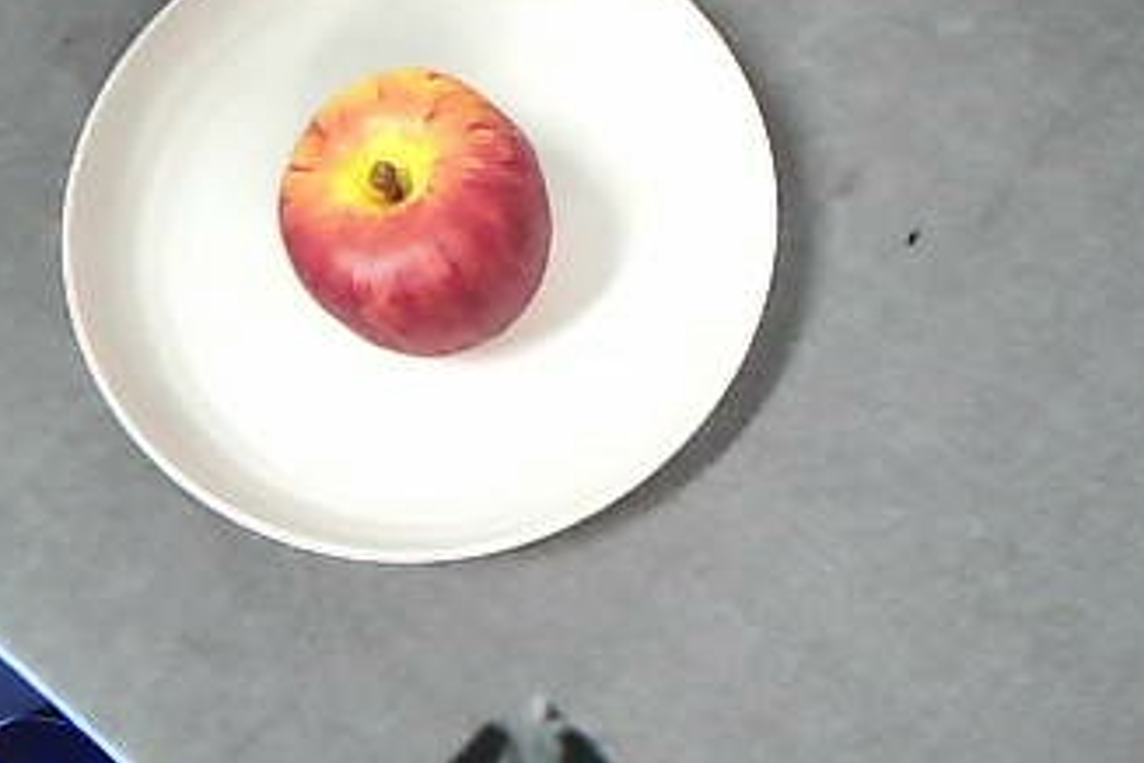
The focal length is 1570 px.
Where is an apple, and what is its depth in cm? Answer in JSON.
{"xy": [418, 208], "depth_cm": 39.5}
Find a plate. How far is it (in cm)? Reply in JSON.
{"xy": [624, 288], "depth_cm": 45.1}
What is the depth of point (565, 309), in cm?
45.3
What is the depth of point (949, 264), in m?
0.45
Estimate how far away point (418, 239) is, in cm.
39.3
